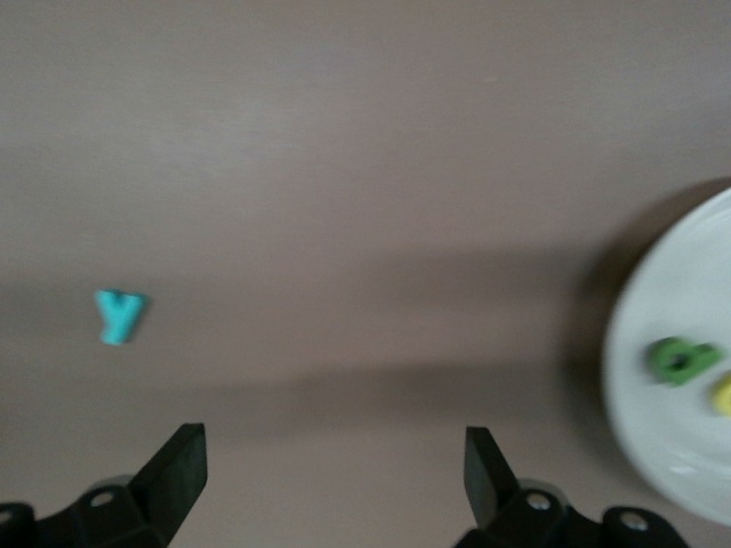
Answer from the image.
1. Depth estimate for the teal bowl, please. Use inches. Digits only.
no teal bowl in view
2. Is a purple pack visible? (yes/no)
no
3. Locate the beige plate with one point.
<668, 446>
